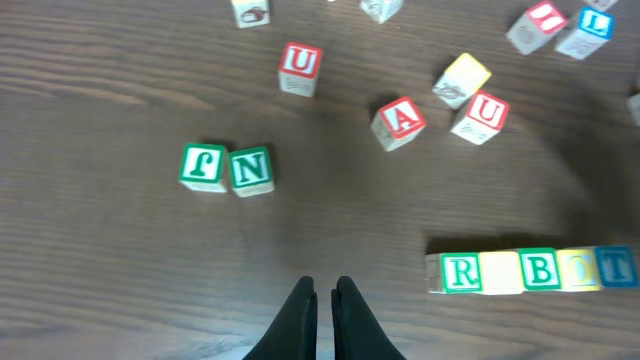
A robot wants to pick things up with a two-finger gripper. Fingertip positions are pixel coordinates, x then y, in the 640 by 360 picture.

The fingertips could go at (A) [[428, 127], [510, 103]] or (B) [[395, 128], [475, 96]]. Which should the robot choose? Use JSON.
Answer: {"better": "A", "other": "finger_hits_object"}

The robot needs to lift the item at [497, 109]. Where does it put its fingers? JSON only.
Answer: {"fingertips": [[417, 91], [507, 122]]}

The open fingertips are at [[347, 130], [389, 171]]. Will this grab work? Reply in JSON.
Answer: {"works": false, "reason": "slips"}

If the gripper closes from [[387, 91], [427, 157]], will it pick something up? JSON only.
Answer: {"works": true}

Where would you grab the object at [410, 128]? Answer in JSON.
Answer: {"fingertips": [[348, 137], [438, 123]]}

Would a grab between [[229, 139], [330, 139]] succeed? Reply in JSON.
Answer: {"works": false, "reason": "misses"}

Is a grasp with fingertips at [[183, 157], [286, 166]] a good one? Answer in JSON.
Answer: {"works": true}

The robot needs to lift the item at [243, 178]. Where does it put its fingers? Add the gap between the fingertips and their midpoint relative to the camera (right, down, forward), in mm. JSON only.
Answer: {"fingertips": [[229, 210], [235, 143]], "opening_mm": 55, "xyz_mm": [-72, -3, 261]}

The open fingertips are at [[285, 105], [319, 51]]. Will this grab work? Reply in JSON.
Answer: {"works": true}

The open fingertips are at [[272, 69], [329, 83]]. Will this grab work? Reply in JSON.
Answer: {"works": true}

